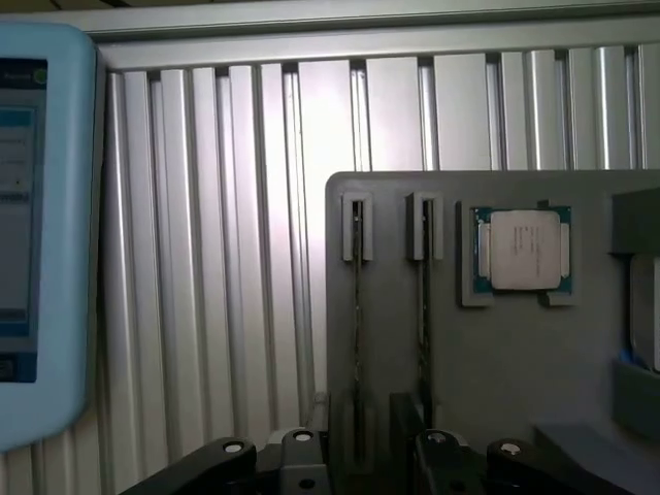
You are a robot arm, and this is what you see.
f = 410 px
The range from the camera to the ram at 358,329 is 22.7 centimeters.
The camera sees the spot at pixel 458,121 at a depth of 23.6 centimeters.
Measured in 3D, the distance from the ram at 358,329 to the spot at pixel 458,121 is 13.4 centimeters.
